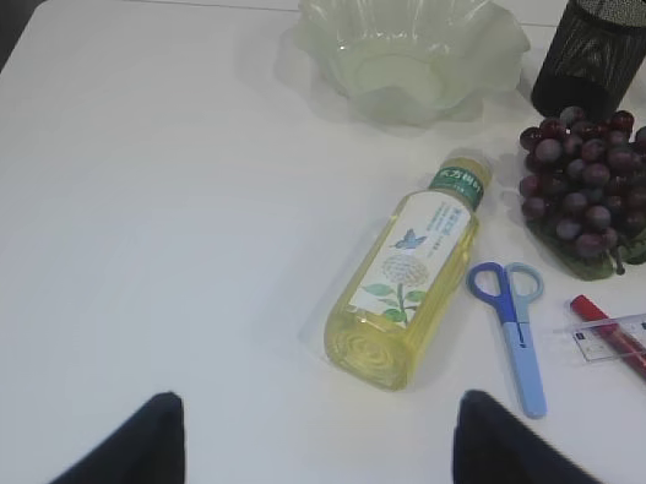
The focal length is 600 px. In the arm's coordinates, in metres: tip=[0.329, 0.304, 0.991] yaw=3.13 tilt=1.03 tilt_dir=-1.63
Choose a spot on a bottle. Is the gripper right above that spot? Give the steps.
Bottle: at (408, 281)
Going straight down, the gripper lands: below the image
Offset right in the image: about 0.072 m
Offset up in the image: about 0.175 m
Image right, in the arm's axes = (cos(yaw), sin(yaw)) = (cos(3.13), sin(3.13)) = (-1.000, 0.012)
Image up, in the arm's axes = (-sin(yaw), cos(yaw)) = (-0.012, -1.000)
Move = offset right * image right + offset up * image up = 0.072 * (-1.000, 0.012) + 0.175 * (-0.012, -1.000) = (-0.074, -0.174) m
Target = tip + move = (0.329, 0.304) + (-0.074, -0.174) = (0.255, 0.130) m
Distance to move = sqrt((-0.074)^2 + (-0.174)^2) = 0.189 m
Lined up (within 0.02 m)? 0.189 >= 0.02, so no
